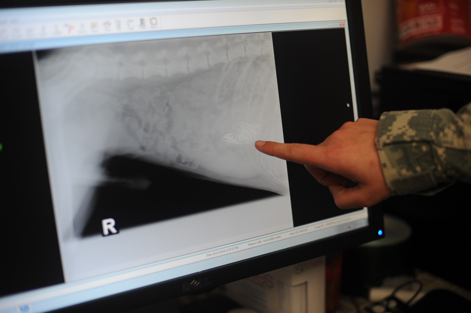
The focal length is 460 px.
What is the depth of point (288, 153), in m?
0.608
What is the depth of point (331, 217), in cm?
71.8
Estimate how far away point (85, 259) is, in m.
0.584
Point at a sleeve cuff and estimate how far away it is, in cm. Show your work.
Location: (409, 153)
Opposite edges: (396, 112), (422, 193)
Size in the image = √((422 − 396)² + (193 − 112)²) = 85 px
Actual size ≈ 11.0 cm
Depth = focal length × actual size ÷ size in the image = 460 × 11.0 ÷ 85 = 59.5 cm
